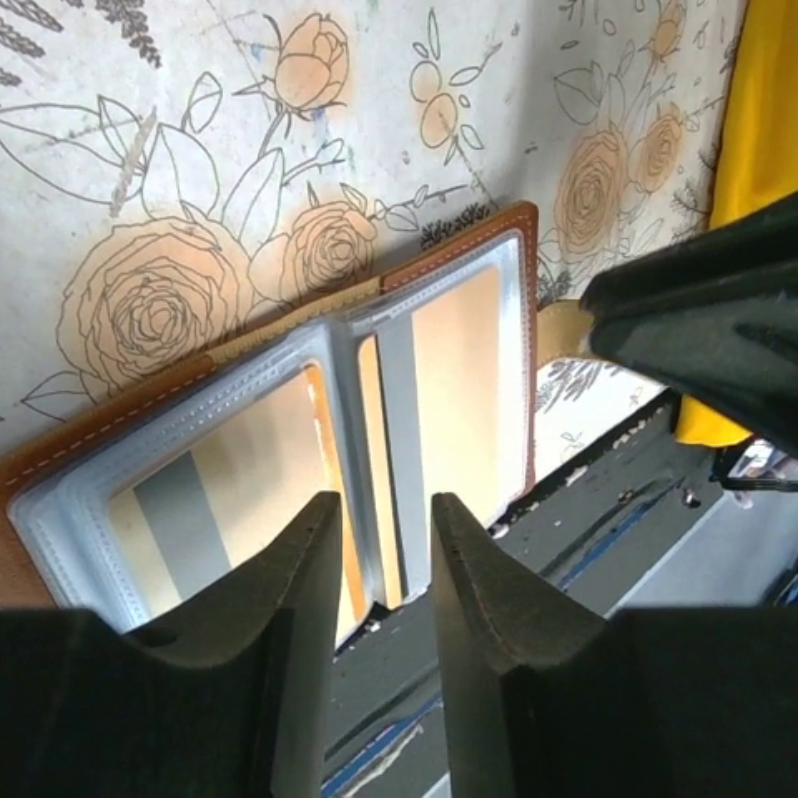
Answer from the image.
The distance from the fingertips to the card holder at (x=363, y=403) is 2.6 cm.
